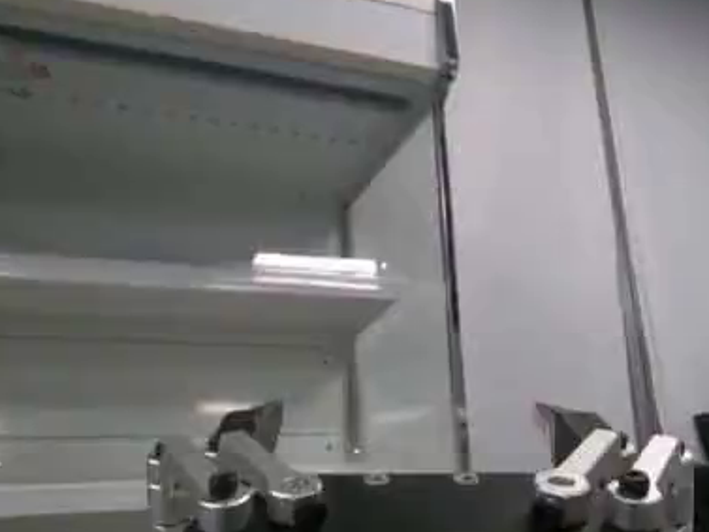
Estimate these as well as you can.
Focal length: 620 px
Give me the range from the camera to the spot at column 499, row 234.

76.2 in

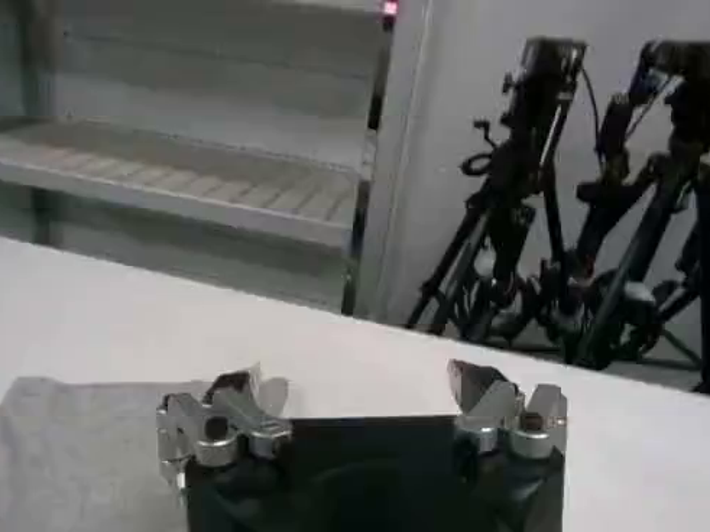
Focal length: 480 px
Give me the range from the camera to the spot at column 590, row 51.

43.4 in

